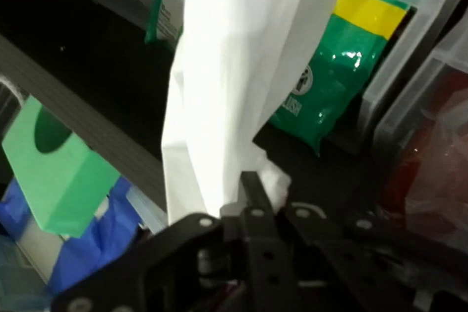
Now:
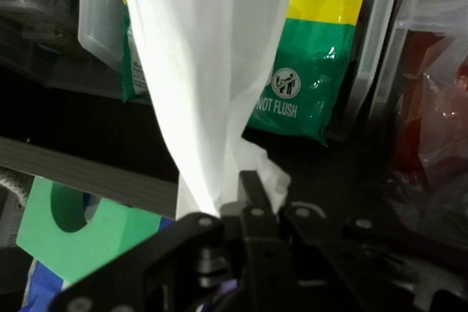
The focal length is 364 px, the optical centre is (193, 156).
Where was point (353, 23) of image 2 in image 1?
[386, 36]
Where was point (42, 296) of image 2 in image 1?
[17, 198]
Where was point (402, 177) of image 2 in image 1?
[382, 213]
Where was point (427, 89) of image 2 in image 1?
[437, 134]
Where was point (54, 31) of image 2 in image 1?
out of view
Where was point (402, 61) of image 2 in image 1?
[426, 95]
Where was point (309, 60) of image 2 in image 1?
[327, 61]
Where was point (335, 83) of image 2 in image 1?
[348, 95]
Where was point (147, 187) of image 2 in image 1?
[111, 136]
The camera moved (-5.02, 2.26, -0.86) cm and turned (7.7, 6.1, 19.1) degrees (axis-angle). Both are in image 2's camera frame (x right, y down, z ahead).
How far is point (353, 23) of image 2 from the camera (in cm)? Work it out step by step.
Same point in image 1: (386, 36)
Lens distortion: small
Corrected for the turn = (386, 36) rotated by (-7.7, -6.1, -19.1) degrees = (295, 46)
Disparity in x = 295 − 353 = -58 px
Pixels from centre = 295 − 193 = 102 px
Depth = (focal length × move right − pixels from centre × move ahead) ÷ disparity = (364 × (-5.02) − 102 × (-0.86)) ÷ (-58) = (-1827.28 − (-87.72)) ÷ (-58) = -1739.56 ÷ (-58) = 30.0 cm
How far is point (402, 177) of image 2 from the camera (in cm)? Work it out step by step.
Same point in image 1: (382, 213)
Lens distortion: small
Corrected for the turn = (382, 213) rotated by (-7.7, -6.1, -19.1) degrees = (354, 202)
Disparity in x = 354 − 402 = -48 px
Pixels from centre = 354 − 193 = 161 px
Depth = (focal length × move right − pixels from centre × move ahead) ÷ disparity = (364 × (-5.02) − 161 × (-0.86)) ÷ (-48) = (-1827.28 − (-138.46)) ÷ (-48) = -1688.82 ÷ (-48) = 35.2 cm
